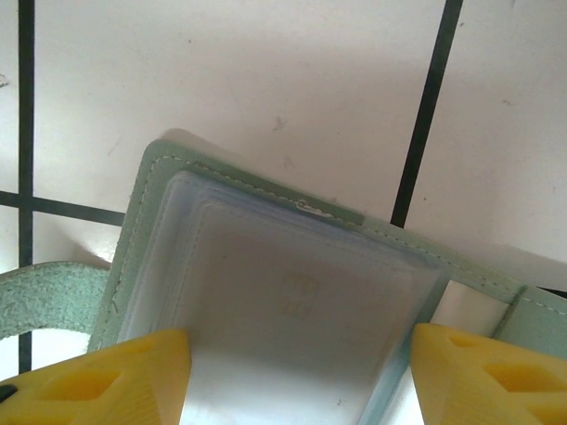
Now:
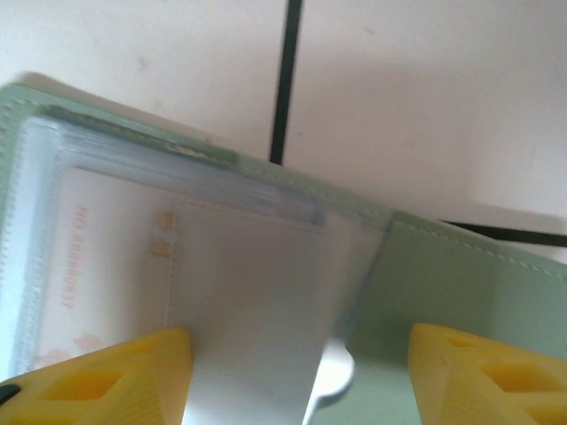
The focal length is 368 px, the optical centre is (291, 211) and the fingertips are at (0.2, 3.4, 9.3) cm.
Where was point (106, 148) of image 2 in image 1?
[240, 205]
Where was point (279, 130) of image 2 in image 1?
[406, 192]
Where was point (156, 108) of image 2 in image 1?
[288, 166]
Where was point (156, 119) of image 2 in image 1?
[288, 177]
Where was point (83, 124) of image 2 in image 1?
[221, 181]
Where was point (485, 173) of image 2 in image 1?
out of view
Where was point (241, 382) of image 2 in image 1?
out of view
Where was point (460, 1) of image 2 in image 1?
out of view
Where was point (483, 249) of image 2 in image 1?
out of view
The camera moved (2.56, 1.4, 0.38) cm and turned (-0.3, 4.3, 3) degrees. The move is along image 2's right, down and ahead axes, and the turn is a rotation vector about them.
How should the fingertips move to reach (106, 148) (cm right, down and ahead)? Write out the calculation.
Match in image 1: (240, 205)
Lens distortion: small
Corrected for the turn = (240, 205) rotated by (0.3, -4.3, -3) degrees = (211, 206)
Parallax in x = 211 - 106 = 105 px
Pixels from centre = 211 - 291 = -80 px
Depth = (focal length * move right - pixels from centre * move ahead) / parallax = (368 * 2.56 - (-80) * 0.38) / 105 = (942.08 - (-30.4)) / 105 = 972.48 / 105 = 9.3 cm
Right of the camera = (x - centre x) * depth / focal length = (106 - 291) * 9.3 / 368 = -4.7 cm
Down from the camera = (y - centre y) * depth / focal length = (148 - 211) * 9.3 / 368 = -1.6 cm
From the fingertips = (right, down, depth) - fingertips = (-4.7, -1.6, 9.3) - (0.2, 3.4, 9.3) = (-4.9, -5.0, 0.0) cm
Would the fingertips close on that exact spot? no
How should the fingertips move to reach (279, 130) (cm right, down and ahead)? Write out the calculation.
Match in image 1: (406, 192)
Lens distortion: small
Corrected for the turn = (406, 192) rotated by (0.3, -4.3, -3) degrees = (375, 185)
Parallax in x = 375 - 279 = 96 px
Pixels from centre = 375 - 291 = 84 px
Depth = (focal length * move right - pixels from centre * move ahead) / parallax = (368 * 2.56 - 84 * 0.38) / 96 = (942.08 - 31.92) / 96 = 910.16 / 96 = 9.5 cm
Right of the camera = (x - centre x) * depth / focal length = (279 - 291) * 9.5 / 368 = -0.3 cm
Down from the camera = (y - centre y) * depth / focal length = (130 - 211) * 9.5 / 368 = -2.1 cm
From the fingertips = (right, down, depth) - fingertips = (-0.3, -2.1, 9.5) - (0.2, 3.4, 9.3) = (-0.5, -5.5, 0.2) cm
Would the fingertips close on that exact spot? no
